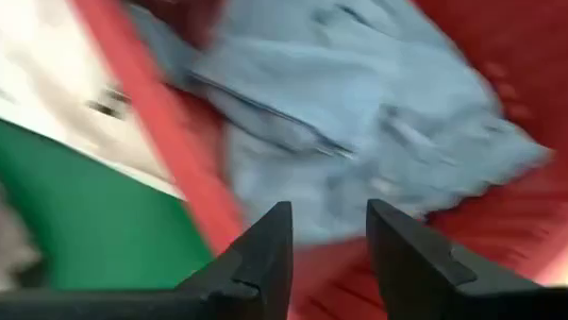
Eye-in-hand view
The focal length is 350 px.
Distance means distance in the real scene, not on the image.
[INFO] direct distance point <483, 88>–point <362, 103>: 7.2 inches
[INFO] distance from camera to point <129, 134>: 15.1 inches
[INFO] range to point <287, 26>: 16.3 inches
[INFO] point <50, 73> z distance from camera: 14.4 inches
